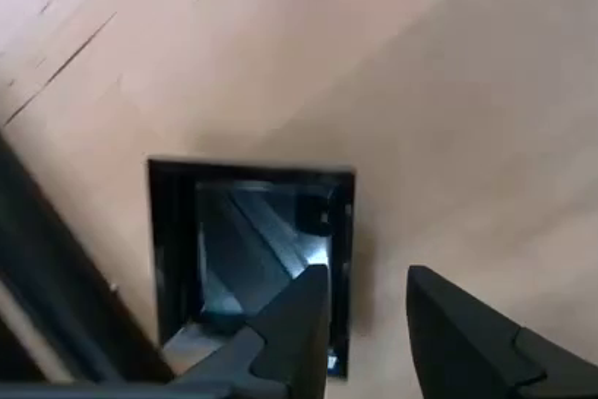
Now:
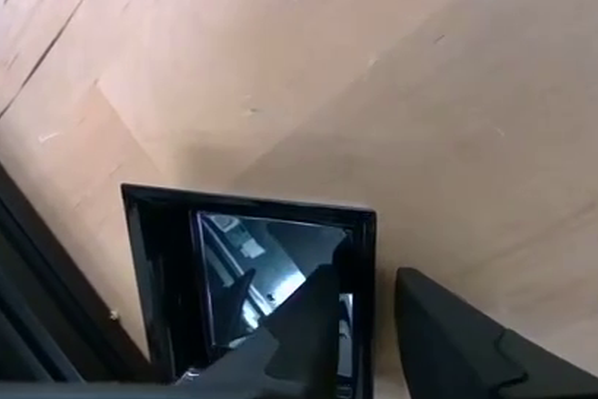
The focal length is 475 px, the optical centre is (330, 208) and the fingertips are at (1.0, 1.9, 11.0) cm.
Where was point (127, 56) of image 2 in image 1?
[151, 58]
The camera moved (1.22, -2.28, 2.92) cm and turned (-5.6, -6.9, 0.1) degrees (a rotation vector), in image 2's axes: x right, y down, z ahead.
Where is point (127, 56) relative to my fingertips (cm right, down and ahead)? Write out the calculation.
Match in image 1: (151, 58)
Lens distortion: small
With the camera's turn undone = (151, 58) rotated by (5.6, 6.9, -0.1) degrees = (208, 12)
Shift in x = 208 - 127 = 81 px
Pixels from centre = 208 - 330 = -122 px
Depth = (focal length * move right - pixels from centre * move ahead) / shift = (475 * 1.22 - (-122) * 2.92) / 81 = (579.5 - (-356.24)) / 81 = 935.74 / 81 = 11.6 cm
Right of the camera = (x - centre x) * depth / focal length = (127 - 330) * 11.6 / 475 = -5.0 cm
Down from the camera = (y - centre y) * depth / focal length = (56 - 208) * 11.6 / 475 = -3.7 cm
From the fingertips = (right, down, depth) - fingertips = (-5.0, -3.7, 11.6) - (1.0, 1.9, 11.0) = (-6.0, -5.6, 0.6) cm
If I closed now, would that point be between the fingertips? no
